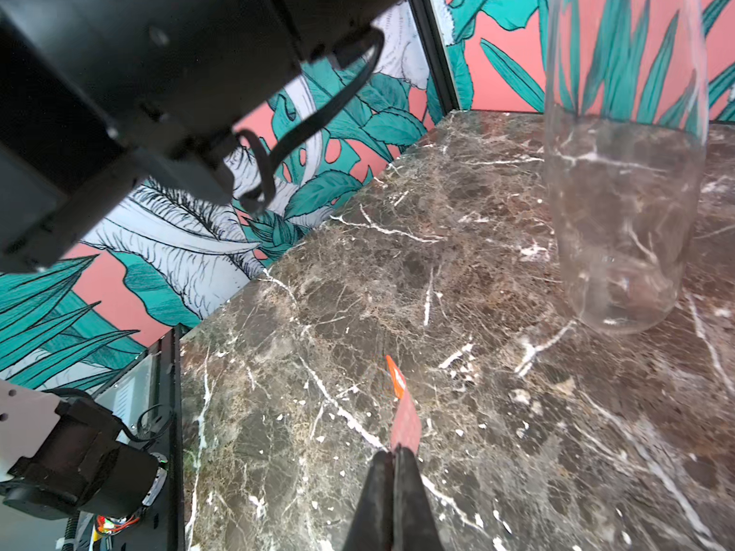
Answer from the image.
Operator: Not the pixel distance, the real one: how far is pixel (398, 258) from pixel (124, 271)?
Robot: Roughly 47.2 cm.
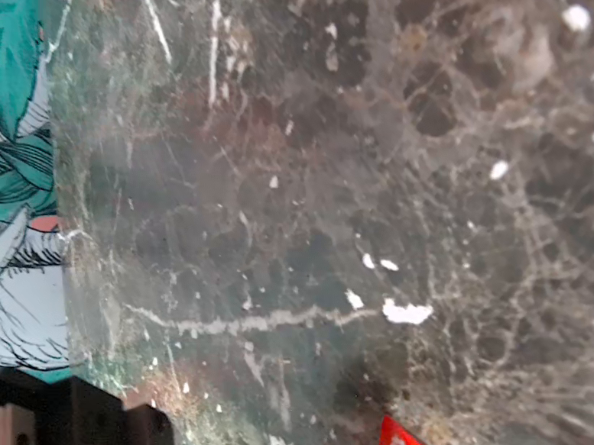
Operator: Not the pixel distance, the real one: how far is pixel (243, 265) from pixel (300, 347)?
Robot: Roughly 5.0 cm.
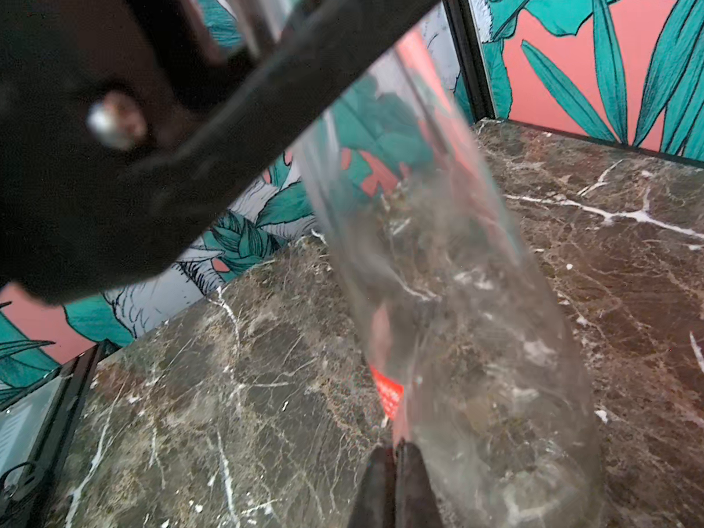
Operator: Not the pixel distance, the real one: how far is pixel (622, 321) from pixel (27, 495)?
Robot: Roughly 58.8 cm.
